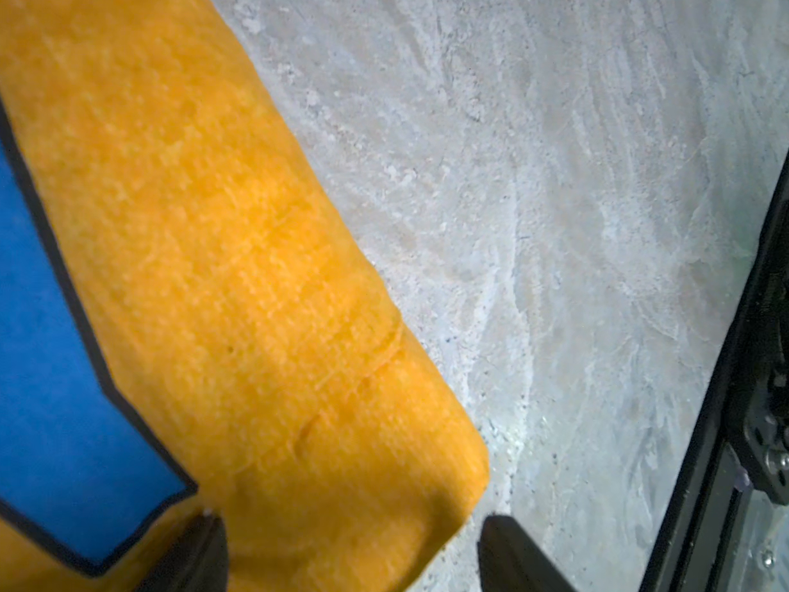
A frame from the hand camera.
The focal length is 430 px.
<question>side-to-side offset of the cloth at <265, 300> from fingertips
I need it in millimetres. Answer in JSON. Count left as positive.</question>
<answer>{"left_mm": 19}</answer>
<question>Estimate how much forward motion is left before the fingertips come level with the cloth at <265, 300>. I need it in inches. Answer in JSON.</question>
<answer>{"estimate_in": 0.7}</answer>
